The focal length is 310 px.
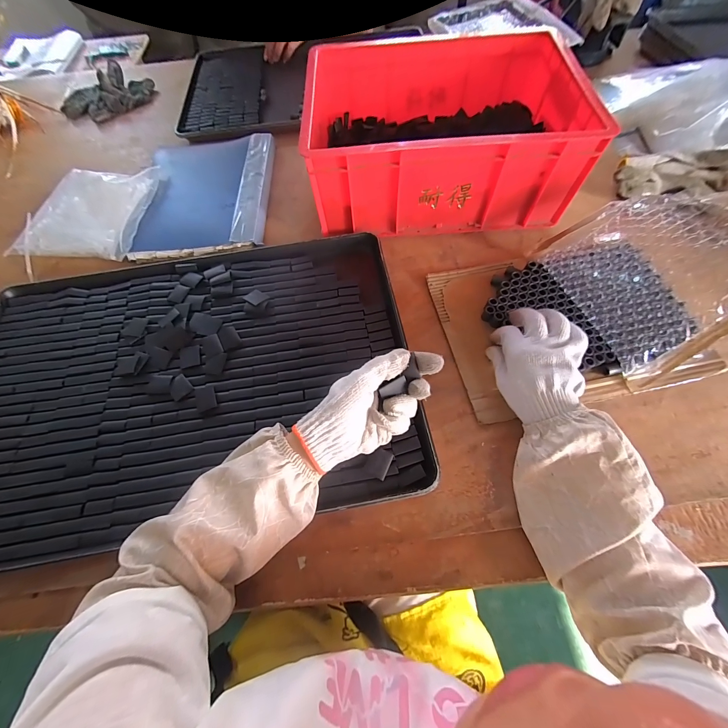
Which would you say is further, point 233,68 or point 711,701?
point 233,68

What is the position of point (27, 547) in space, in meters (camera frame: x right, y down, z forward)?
(-0.361, 0.198, 0.330)

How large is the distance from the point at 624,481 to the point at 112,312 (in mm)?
665

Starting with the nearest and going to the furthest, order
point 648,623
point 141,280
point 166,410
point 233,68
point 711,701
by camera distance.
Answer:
point 711,701
point 648,623
point 166,410
point 141,280
point 233,68

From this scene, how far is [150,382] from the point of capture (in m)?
0.401

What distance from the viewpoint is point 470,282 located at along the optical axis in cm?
46.3

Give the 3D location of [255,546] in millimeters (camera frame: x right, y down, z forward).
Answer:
(-97, 164, 276)

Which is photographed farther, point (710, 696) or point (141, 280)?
point (141, 280)

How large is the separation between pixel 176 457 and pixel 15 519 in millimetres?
175

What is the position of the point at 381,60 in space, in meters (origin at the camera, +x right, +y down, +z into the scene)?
(0.030, -0.536, 0.543)

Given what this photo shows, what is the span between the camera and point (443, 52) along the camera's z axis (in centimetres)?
53.6

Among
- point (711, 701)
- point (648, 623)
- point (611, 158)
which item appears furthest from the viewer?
point (611, 158)

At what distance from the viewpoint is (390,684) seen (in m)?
0.232

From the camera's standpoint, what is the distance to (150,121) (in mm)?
750

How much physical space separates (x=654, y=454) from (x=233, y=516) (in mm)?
463

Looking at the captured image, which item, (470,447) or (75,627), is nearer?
(75,627)

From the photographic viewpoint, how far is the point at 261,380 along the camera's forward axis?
0.400m

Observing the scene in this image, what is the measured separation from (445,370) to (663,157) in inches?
22.65

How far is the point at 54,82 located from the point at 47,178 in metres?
0.630

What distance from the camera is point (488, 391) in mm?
383

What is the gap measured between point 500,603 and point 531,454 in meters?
0.875

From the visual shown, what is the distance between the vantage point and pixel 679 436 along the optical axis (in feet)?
1.188

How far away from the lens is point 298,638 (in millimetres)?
377
